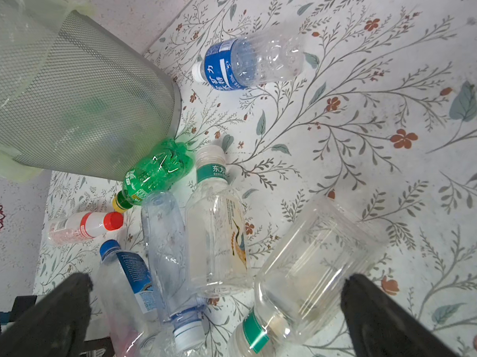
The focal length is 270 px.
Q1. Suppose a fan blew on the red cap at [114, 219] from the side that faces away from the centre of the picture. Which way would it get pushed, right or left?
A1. Right

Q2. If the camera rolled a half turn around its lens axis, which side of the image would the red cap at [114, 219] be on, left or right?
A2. Right

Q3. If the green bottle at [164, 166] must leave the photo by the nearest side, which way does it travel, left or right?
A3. Left

